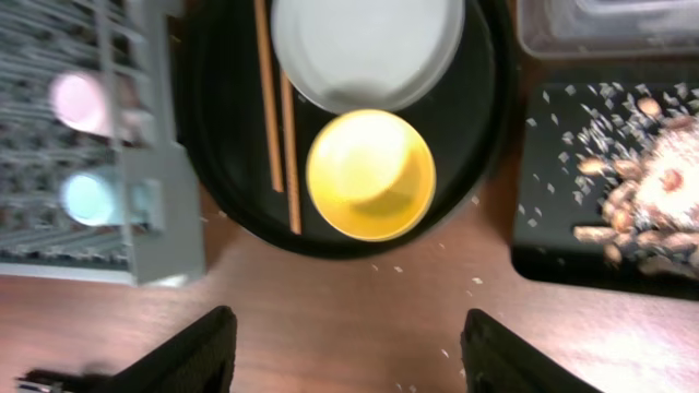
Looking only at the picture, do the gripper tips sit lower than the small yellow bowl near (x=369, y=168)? Yes
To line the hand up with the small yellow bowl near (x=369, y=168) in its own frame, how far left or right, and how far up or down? Right by 2.3 centimeters, down by 5.9 centimeters
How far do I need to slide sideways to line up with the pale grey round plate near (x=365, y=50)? Right by 1.7 centimeters
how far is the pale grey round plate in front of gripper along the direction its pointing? 32.0 centimeters
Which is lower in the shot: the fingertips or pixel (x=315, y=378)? Pixel (x=315, y=378)
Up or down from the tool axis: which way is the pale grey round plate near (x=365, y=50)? Up
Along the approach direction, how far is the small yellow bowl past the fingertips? 28.1 centimeters
